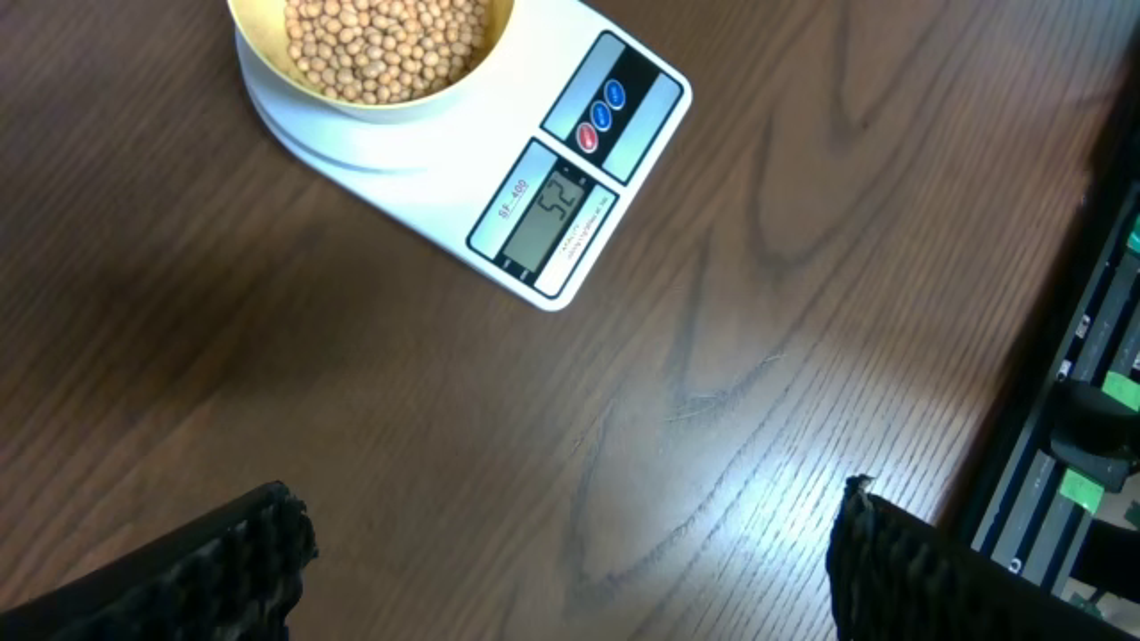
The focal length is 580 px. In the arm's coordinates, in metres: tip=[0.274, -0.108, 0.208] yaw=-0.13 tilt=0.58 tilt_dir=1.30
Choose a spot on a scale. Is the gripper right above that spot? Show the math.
Scale: pixel (508, 175)
Where the gripper would land: (535, 432)
Offset right in the image ≈ -0.017 m
Offset up in the image ≈ 0.132 m
Image right, in the arm's axes = (cos(yaw), sin(yaw)) = (cos(-0.13), sin(-0.13)) = (0.992, -0.130)
Image up, in the arm's axes = (-sin(yaw), cos(yaw)) = (0.130, 0.992)
Move = offset right × image right + offset up × image up = -0.017 × (0.992, -0.130) + 0.132 × (0.130, 0.992) = (0.000, 0.133) m
New position = tip + move = (0.274, -0.108) + (0.000, 0.133) = (0.274, 0.025) m
Length of the move = √(0.000² + 0.133²) = 0.133 m
Lined up (within 0.02 m)? 0.133 ≥ 0.02, so no
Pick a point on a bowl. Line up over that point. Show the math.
Bowl: pixel (424, 105)
Where the gripper would land: (535, 432)
Offset right in the image ≈ -0.052 m
Offset up in the image ≈ 0.142 m
Image right, in the arm's axes = (cos(yaw), sin(yaw)) = (cos(-0.13), sin(-0.13)) = (0.992, -0.130)
Image up, in the arm's axes = (-sin(yaw), cos(yaw)) = (0.130, 0.992)
Move = offset right × image right + offset up × image up = -0.052 × (0.992, -0.130) + 0.142 × (0.130, 0.992) = (-0.033, 0.148) m
New position = tip + move = (0.274, -0.108) + (-0.033, 0.148) = (0.241, 0.040) m
Length of the move = √((-0.033)² + 0.148²) = 0.152 m
Lined up before the move (within 0.02 m)? 0.152 ≥ 0.02, so no
